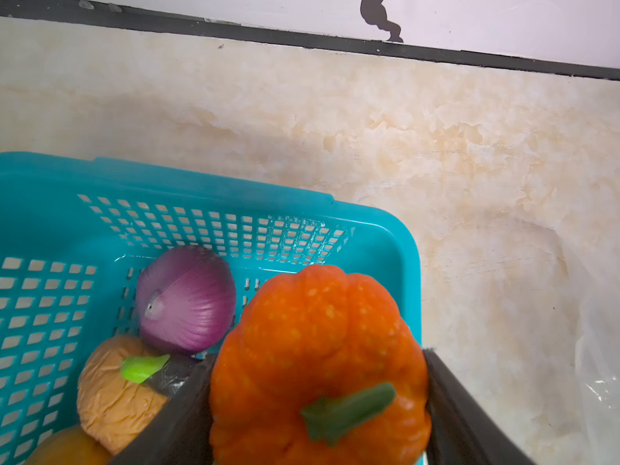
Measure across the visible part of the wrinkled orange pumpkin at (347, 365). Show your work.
True size ≈ 6.3 cm
Opposite edges: (215, 365), (425, 365)
Apparent size = 425 - 215 = 210 px
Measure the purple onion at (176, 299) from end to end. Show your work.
True size ≈ 6.8 cm
Opposite edges: (135, 299), (235, 299)
Apparent size = 235 - 135 = 100 px
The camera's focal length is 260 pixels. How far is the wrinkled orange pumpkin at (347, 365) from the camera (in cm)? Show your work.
Distance from the camera = focal length * true size / apparent size = 260 * 6.3 / 210 = 7.8 cm
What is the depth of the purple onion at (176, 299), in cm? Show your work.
Distance from the camera = focal length * true size / apparent size = 260 * 6.8 / 100 = 17.7 cm
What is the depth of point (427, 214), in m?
0.306
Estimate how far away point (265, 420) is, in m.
0.070
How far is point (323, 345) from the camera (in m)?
0.073
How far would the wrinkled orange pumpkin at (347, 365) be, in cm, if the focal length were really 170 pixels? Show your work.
Distance from the camera = focal length * true size / apparent size = 170 * 6.3 / 210 = 5.1 cm
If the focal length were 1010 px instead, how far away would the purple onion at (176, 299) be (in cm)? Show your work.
Distance from the camera = focal length * true size / apparent size = 1010 * 6.8 / 100 = 68.7 cm
